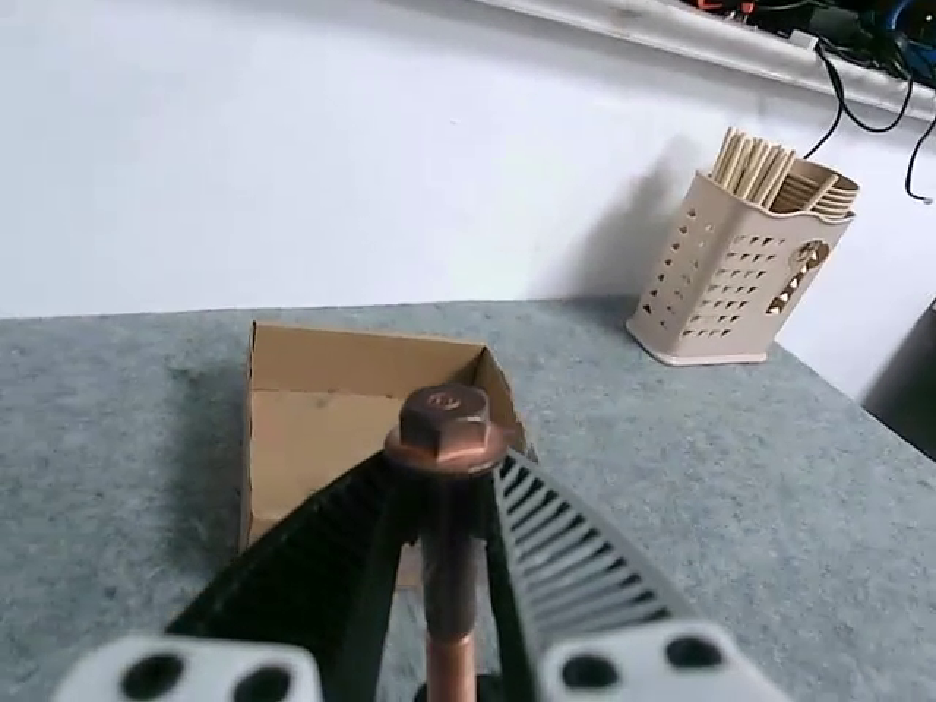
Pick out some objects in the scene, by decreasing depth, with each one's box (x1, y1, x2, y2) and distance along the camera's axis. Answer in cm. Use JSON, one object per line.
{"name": "beige plastic utensil holder", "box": [626, 173, 854, 366], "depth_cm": 55.6}
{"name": "open cardboard box", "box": [240, 323, 528, 586], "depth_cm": 42.7}

